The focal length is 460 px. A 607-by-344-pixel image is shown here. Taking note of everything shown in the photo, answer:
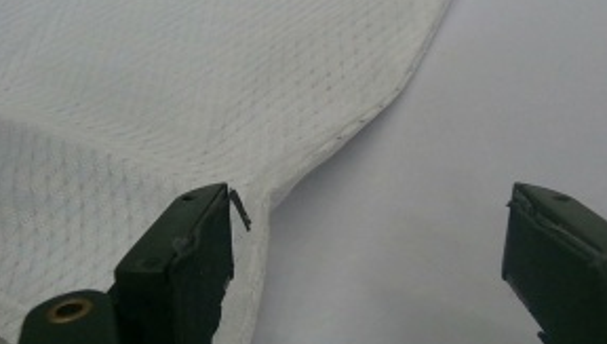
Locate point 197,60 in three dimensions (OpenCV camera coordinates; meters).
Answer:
(-0.050, -0.053, 0.223)

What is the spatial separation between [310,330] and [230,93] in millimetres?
111

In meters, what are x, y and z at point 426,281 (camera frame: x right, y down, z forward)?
(0.043, 0.038, 0.154)

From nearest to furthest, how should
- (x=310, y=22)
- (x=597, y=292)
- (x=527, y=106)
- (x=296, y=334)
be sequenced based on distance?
(x=597, y=292), (x=296, y=334), (x=527, y=106), (x=310, y=22)

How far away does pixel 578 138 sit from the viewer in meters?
0.174

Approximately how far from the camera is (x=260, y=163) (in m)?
0.187

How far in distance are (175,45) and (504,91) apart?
0.155 metres

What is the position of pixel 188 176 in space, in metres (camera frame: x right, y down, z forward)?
(-0.046, 0.002, 0.187)

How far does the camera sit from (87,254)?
0.176 meters

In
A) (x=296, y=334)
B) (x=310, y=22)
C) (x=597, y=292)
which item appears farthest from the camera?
(x=310, y=22)

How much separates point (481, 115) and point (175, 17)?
15.8 cm

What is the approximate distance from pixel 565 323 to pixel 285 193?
110 mm

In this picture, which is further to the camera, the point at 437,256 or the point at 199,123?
the point at 199,123

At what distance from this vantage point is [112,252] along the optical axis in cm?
17.4

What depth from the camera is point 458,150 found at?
7.03 inches

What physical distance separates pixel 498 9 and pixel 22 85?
23.0cm

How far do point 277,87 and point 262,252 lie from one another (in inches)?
3.16

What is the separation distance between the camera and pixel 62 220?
0.186 metres

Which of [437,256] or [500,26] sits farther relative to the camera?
[500,26]

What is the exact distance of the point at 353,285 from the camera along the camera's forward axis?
15.7 centimetres

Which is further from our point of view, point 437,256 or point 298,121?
point 298,121

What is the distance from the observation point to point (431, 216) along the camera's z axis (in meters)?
0.166

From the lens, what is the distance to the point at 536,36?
20.1 centimetres
